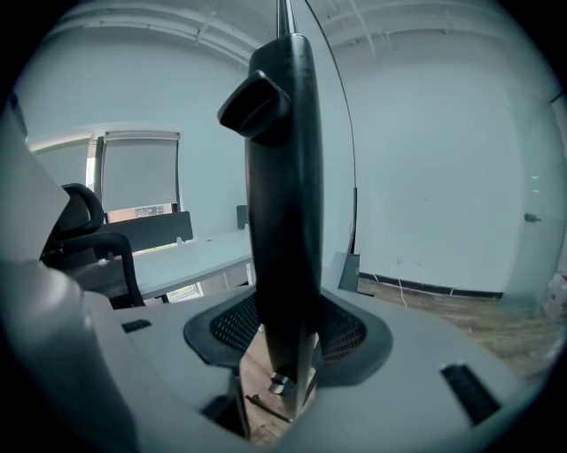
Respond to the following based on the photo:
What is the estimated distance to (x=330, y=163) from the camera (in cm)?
164.8

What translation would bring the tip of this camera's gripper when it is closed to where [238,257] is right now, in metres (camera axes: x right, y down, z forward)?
(-0.257, 0.134, 0.607)

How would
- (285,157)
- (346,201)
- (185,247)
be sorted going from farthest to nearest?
(346,201) > (185,247) > (285,157)

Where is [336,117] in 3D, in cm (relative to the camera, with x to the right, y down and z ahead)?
(67.7, -143.5, 144.9)

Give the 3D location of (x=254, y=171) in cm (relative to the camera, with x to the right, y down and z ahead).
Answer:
(-1.7, -2.9, 7.0)

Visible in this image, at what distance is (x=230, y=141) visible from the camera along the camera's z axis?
1.267m

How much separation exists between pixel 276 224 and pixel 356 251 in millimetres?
1837

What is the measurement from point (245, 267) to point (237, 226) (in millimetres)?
498

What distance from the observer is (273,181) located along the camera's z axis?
0.222 feet

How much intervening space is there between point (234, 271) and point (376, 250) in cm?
168.8

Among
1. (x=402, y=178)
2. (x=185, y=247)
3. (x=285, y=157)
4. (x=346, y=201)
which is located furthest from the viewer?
(x=346, y=201)

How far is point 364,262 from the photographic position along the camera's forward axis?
1.559 metres

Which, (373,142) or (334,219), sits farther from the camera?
(334,219)

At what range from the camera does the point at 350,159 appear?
1.473 m

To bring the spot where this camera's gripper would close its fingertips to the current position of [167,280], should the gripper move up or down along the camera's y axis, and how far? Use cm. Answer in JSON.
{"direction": "down", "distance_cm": 19.4}

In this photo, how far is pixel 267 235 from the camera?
0.071m

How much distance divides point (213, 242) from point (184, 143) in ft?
3.195

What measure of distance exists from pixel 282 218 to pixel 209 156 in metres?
1.473

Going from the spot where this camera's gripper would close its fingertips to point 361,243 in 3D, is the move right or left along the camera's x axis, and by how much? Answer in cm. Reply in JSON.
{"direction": "right", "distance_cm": 97.2}

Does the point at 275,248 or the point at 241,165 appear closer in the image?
the point at 275,248

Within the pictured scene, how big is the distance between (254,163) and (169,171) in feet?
4.941

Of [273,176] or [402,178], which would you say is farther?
[402,178]

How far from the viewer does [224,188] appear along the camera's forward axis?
1.289 meters

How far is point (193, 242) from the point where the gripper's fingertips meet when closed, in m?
1.132

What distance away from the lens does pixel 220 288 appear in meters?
1.268

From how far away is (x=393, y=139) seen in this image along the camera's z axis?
108.9cm

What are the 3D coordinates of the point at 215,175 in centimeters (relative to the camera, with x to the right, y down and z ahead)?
(-70.5, -48.5, 121.0)
